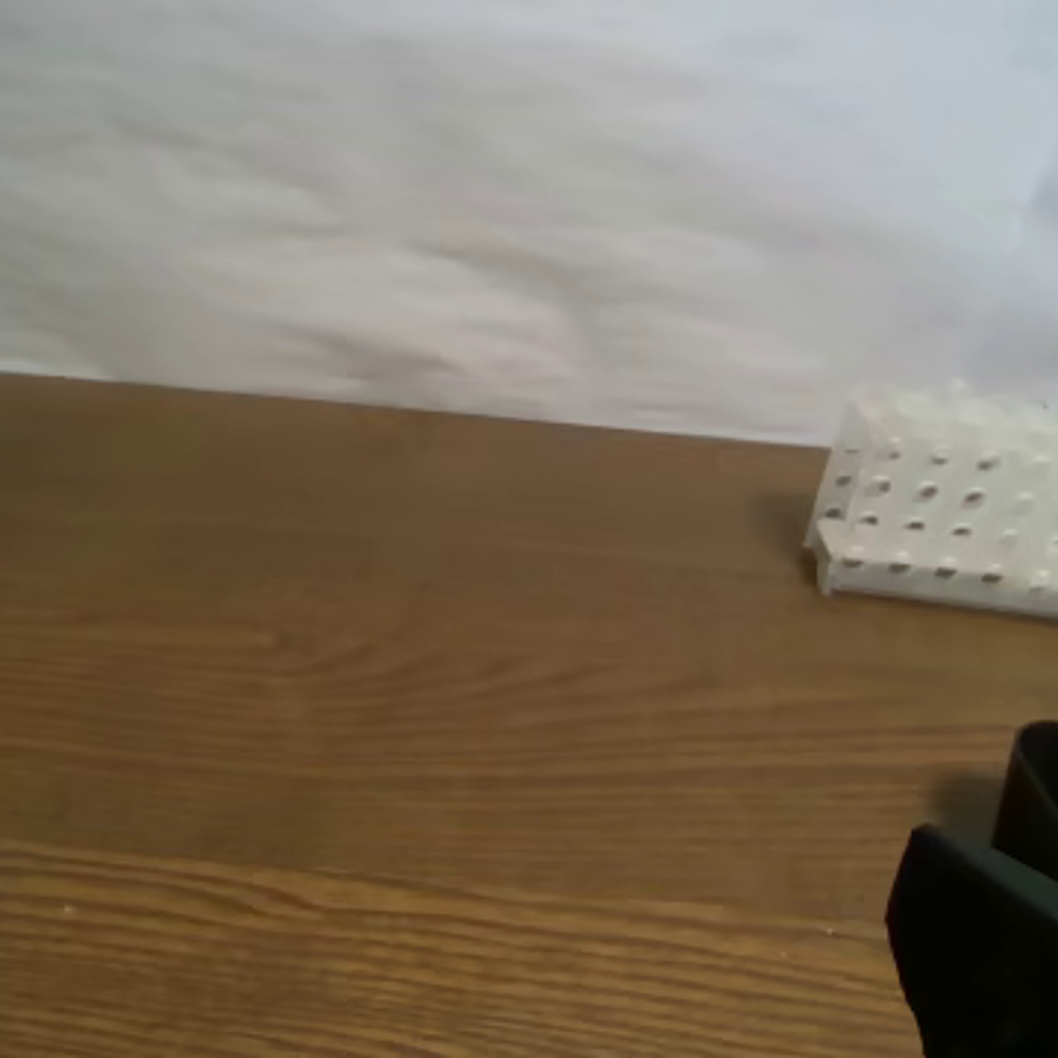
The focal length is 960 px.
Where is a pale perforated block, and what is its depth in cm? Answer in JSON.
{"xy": [1006, 504], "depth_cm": 44.2}
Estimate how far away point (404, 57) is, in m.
0.522
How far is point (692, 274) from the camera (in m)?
0.575
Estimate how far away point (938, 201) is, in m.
0.545
